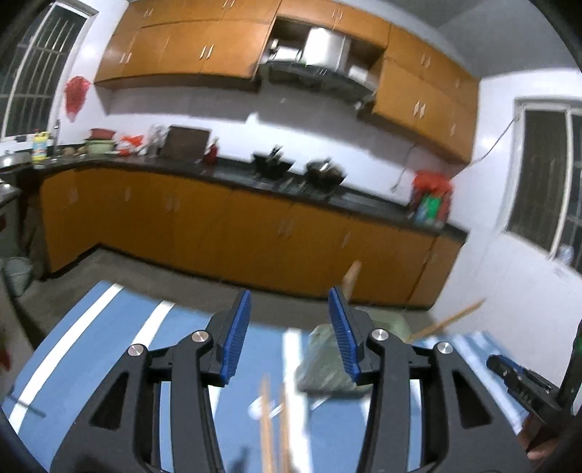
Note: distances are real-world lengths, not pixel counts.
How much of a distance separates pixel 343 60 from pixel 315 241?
1409mm

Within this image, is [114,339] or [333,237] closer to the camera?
[114,339]

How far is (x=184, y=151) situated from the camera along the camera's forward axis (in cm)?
167.8

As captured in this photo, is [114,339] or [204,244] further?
[204,244]

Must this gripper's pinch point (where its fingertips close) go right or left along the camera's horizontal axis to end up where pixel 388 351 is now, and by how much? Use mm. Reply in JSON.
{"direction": "right", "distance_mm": 36}

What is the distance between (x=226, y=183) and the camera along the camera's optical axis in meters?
1.318

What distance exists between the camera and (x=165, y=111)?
1.601 metres

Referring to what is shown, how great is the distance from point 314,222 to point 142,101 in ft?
6.593

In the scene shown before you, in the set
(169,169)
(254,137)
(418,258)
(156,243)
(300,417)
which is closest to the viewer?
(300,417)

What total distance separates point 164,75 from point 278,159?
3.957ft

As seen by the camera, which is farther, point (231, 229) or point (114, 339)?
point (231, 229)

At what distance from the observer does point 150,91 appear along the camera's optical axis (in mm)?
1510

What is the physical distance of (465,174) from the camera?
1627 mm

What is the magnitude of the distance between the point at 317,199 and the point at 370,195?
0.819 metres

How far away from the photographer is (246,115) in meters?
1.687

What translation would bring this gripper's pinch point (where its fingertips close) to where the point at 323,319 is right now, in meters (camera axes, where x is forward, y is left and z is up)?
(1.351, -0.230, -0.545)

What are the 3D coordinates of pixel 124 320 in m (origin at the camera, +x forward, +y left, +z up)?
(0.311, 0.308, -0.157)

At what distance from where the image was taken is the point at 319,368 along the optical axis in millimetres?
272

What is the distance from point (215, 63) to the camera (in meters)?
1.200

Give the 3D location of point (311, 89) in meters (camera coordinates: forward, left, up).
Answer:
(1.573, -0.177, 1.218)

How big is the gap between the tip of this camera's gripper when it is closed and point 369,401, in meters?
0.331

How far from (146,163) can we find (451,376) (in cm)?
172.6

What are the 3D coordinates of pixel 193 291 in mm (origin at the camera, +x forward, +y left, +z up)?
(1404, 663, -380)

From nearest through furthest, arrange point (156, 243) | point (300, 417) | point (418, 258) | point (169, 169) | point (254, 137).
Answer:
1. point (300, 417)
2. point (169, 169)
3. point (156, 243)
4. point (418, 258)
5. point (254, 137)

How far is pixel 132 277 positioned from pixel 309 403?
5.062 ft

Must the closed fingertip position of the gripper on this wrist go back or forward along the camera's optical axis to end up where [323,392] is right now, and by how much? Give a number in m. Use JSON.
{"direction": "forward", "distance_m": 0.167}

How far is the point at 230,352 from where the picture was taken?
7.6 cm
